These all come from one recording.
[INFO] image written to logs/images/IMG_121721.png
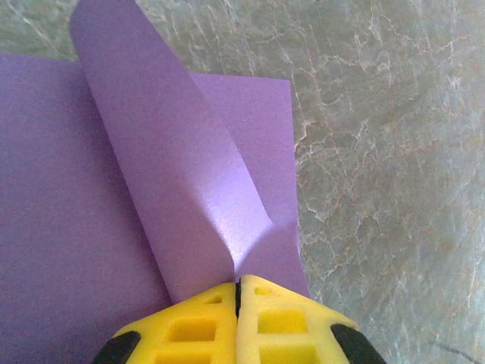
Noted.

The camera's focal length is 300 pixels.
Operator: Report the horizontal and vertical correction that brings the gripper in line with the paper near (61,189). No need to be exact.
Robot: 4 cm left, 4 cm up
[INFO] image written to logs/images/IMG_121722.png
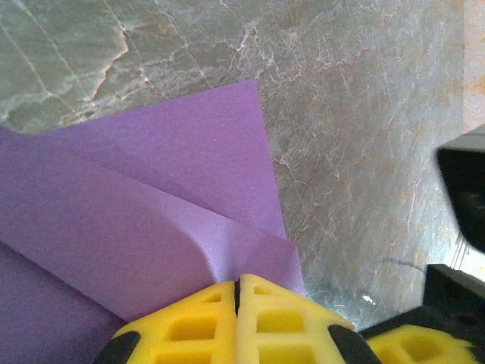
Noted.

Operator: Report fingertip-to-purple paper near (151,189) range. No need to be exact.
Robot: about 4 cm
